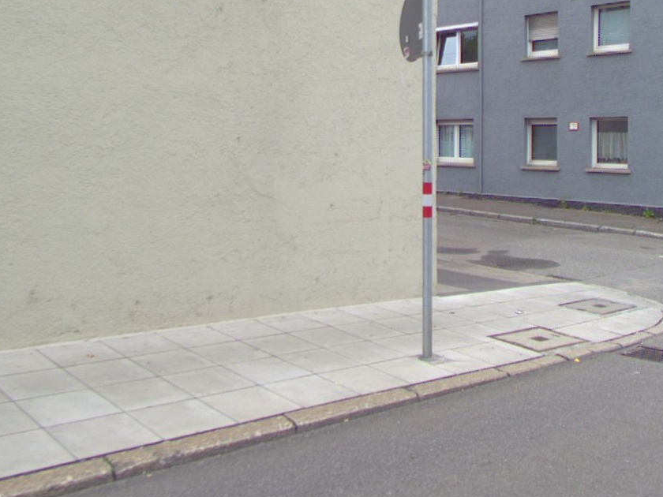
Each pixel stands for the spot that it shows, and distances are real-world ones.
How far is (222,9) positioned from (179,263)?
7.17 ft

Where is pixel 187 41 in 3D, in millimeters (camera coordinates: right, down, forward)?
(-1226, -1696, 6545)

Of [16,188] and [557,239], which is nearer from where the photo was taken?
[16,188]

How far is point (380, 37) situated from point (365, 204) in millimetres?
1685

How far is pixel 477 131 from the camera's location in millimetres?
22004

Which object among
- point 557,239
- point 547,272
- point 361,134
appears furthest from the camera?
point 557,239

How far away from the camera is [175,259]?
6.74 metres

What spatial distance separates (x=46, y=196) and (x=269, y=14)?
8.47 feet

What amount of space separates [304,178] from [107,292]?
85.5 inches

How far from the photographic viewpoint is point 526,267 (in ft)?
39.8

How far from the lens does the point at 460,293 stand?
29.4 ft

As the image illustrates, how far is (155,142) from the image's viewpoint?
648 cm

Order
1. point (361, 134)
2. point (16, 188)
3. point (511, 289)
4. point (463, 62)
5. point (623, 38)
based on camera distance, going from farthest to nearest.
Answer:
point (463, 62), point (623, 38), point (511, 289), point (361, 134), point (16, 188)

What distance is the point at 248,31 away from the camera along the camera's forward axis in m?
6.94

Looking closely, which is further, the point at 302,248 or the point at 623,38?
the point at 623,38

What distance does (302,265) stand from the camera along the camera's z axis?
25.0 ft

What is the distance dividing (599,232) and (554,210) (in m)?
2.86

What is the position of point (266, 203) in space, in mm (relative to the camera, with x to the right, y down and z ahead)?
(-603, -405, 7288)

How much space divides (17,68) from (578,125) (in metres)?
16.4

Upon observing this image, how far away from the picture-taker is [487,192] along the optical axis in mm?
21964

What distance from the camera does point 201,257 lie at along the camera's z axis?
22.7ft

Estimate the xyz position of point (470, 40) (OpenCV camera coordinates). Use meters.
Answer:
(4.48, -6.41, 24.72)

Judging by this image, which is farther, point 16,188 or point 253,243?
point 253,243
